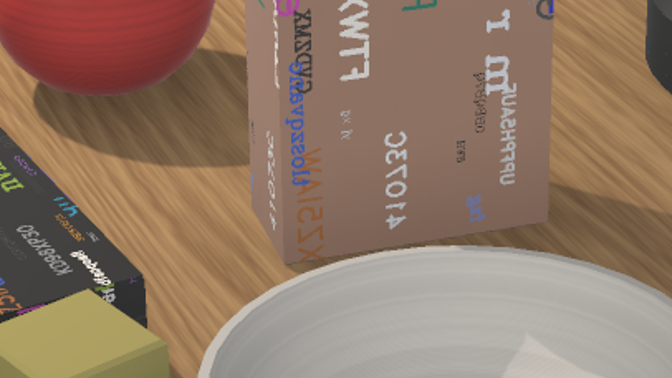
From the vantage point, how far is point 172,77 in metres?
0.914

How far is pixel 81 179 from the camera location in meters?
0.845

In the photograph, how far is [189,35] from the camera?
2.880 feet

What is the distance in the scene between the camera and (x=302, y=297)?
0.715 metres

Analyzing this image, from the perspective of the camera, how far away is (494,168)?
31.41 inches

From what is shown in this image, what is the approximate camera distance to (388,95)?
0.774m

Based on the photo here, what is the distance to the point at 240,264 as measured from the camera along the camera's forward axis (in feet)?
2.603

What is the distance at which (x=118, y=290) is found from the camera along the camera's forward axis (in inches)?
28.51
